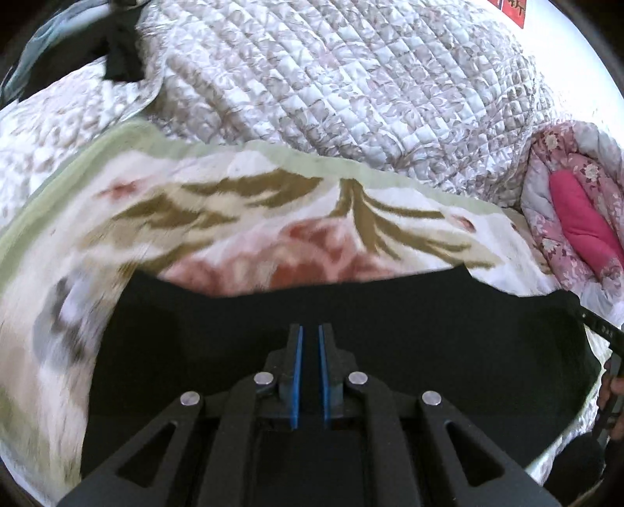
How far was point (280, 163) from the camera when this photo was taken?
31.2 cm

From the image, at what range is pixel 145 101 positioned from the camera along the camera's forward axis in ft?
0.844

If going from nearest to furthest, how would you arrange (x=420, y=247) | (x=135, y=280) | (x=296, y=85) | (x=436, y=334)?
(x=135, y=280), (x=436, y=334), (x=420, y=247), (x=296, y=85)

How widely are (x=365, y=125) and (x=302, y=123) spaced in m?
0.108

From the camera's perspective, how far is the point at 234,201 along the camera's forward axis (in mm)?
239

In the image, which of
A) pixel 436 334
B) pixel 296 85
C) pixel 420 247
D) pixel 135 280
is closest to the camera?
pixel 135 280

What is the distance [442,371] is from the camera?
15.2cm

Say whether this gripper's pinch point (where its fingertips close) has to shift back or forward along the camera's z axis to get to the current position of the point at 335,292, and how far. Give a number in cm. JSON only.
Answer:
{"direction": "forward", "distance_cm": 5.4}

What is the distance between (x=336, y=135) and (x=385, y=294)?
29.8cm

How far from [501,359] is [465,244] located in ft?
0.545

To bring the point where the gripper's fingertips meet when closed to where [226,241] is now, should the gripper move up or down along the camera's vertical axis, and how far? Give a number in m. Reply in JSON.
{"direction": "up", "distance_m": 0.059}

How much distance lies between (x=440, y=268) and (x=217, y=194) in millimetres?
258

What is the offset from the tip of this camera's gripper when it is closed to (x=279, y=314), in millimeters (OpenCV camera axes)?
(-20, -2, 36)

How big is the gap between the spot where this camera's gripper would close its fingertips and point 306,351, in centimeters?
2.6

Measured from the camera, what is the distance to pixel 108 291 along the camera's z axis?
12.5 cm

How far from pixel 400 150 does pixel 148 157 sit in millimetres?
414

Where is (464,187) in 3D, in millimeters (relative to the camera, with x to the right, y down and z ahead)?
(343, -176, 424)

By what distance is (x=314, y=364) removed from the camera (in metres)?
0.143

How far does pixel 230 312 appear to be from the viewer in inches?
6.36

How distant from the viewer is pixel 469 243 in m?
0.274

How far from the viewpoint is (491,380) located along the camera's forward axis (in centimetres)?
14.7

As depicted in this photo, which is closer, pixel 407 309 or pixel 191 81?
pixel 407 309

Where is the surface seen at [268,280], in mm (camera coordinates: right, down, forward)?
(-33, 11, 196)

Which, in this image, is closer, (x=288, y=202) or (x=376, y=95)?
(x=288, y=202)

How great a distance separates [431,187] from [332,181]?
218 millimetres

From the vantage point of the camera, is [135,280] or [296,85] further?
[296,85]

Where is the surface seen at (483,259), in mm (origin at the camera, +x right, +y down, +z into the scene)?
(237, -12, 263)
